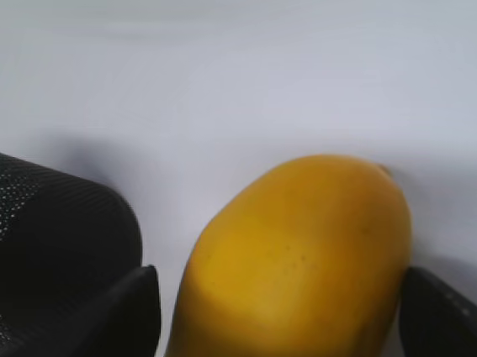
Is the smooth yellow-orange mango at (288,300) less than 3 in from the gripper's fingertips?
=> Yes.
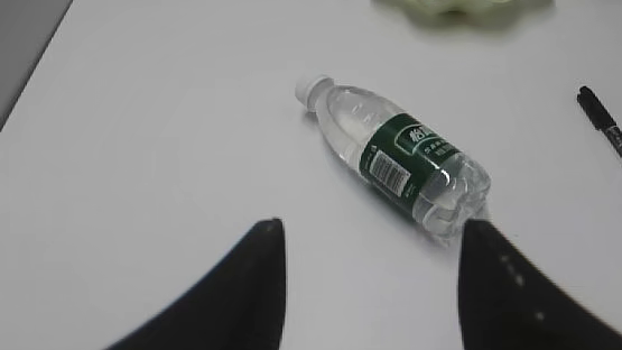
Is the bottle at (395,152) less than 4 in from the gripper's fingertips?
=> No.
